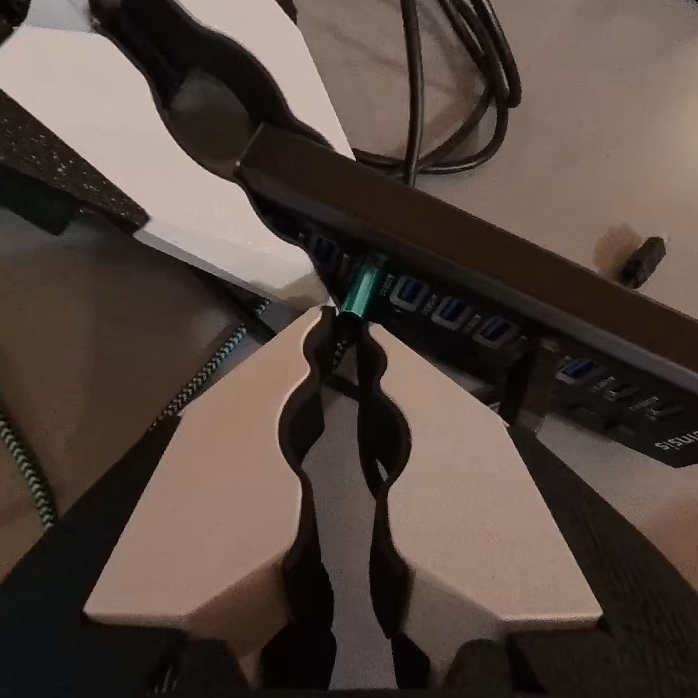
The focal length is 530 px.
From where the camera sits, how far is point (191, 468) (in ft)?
0.280

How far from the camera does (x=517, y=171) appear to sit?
239 millimetres

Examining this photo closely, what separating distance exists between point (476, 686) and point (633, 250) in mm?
227

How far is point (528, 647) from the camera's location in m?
0.060

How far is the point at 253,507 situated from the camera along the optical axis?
7.8 cm

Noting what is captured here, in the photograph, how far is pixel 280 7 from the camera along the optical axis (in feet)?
0.472

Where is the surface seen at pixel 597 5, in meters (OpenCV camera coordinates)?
(0.140, -0.192, 0.306)

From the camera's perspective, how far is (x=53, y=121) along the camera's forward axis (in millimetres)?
111

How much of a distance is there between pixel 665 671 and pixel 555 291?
3.89 inches

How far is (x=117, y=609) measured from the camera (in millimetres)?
64

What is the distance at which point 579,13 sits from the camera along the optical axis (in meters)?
0.298

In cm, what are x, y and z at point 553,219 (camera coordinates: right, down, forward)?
(8.9, -5.5, 23.3)

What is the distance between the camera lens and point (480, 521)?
0.248ft

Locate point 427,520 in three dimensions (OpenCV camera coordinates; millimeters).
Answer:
(11, 25, 76)
